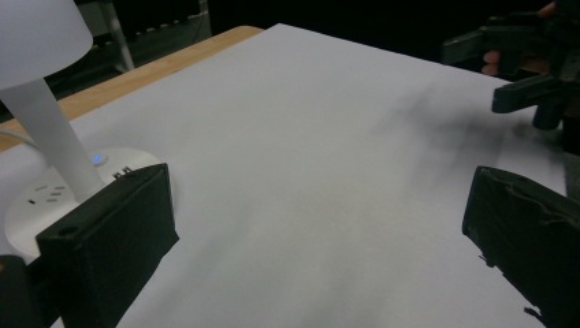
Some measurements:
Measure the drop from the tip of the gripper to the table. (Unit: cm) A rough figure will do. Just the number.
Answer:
13
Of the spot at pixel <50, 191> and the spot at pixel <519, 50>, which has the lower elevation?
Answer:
spot at pixel <50, 191>
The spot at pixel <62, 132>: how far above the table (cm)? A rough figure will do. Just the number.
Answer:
9
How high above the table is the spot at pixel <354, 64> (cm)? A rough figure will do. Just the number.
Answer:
0
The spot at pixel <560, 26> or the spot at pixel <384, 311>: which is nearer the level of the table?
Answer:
spot at pixel <384, 311>
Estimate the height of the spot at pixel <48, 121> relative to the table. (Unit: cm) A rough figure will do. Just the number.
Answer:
10
